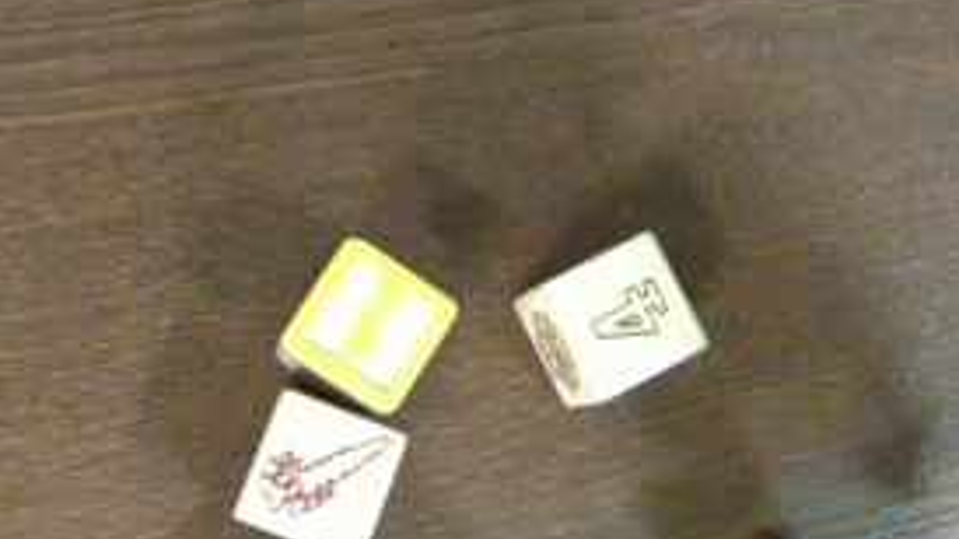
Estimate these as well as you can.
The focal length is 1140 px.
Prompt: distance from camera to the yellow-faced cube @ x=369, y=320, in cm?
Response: 25cm

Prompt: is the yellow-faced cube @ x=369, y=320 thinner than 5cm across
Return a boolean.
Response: True

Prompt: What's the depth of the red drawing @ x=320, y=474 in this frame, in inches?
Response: 10in

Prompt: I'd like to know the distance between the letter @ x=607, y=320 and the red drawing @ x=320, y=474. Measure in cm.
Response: 7cm

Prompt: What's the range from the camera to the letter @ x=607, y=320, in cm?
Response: 26cm

